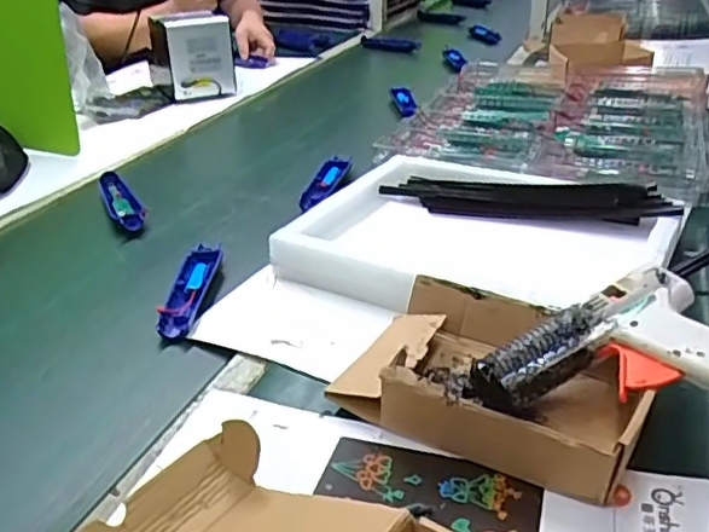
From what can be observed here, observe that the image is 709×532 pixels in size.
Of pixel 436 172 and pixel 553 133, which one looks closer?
pixel 436 172

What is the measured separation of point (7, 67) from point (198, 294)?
1.670 feet

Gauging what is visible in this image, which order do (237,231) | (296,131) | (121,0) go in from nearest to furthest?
(237,231) → (296,131) → (121,0)

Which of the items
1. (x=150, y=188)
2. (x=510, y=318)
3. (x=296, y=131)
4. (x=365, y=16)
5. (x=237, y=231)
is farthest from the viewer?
(x=365, y=16)

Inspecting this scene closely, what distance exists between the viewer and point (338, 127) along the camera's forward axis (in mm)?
1348

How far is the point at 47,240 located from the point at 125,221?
0.092 meters

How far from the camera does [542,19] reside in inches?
63.51

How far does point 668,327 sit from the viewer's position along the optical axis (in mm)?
483

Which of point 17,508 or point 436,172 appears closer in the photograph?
point 17,508

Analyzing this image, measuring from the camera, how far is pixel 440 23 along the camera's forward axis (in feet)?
5.905

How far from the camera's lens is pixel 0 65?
0.952 metres

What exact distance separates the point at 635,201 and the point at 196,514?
51.9 centimetres

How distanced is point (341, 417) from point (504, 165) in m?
0.469

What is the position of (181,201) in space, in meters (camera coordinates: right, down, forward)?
(-0.224, -0.084, 0.915)

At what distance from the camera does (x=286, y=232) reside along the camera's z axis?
69.1cm

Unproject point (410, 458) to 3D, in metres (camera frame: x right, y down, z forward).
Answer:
(0.039, 0.135, 0.494)

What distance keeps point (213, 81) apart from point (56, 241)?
0.538 m

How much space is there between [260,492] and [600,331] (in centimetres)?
26.2

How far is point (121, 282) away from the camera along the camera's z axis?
0.714 m

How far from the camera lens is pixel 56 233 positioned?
2.710ft

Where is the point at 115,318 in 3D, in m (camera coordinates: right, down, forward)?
(-0.220, 0.048, 0.650)

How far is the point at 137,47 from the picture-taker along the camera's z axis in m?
1.384
